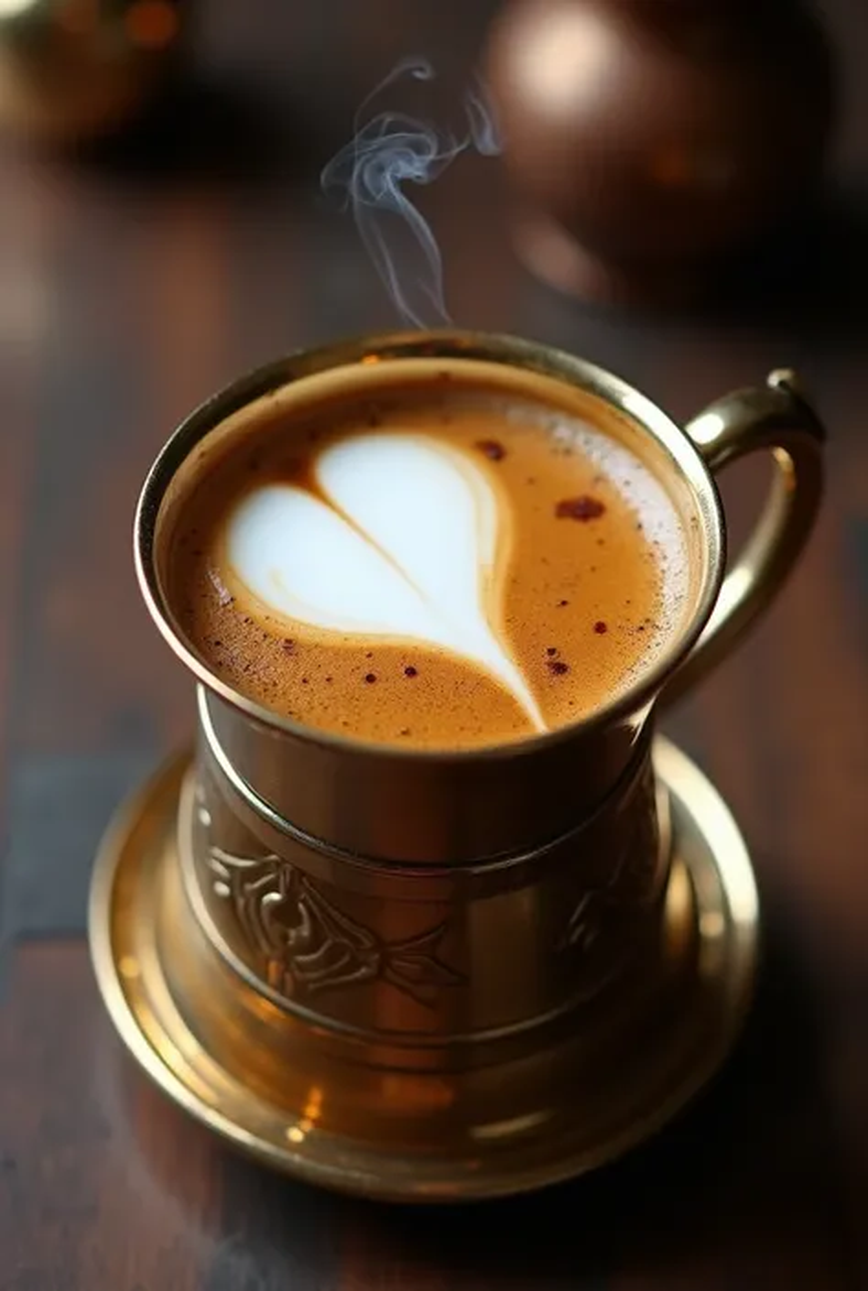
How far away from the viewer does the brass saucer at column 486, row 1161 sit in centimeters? 40.1
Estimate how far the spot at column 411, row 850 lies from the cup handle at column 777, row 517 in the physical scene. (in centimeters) 8.9
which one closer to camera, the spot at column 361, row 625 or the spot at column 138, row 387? spot at column 361, row 625
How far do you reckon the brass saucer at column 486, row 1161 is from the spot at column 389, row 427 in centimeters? 11.9
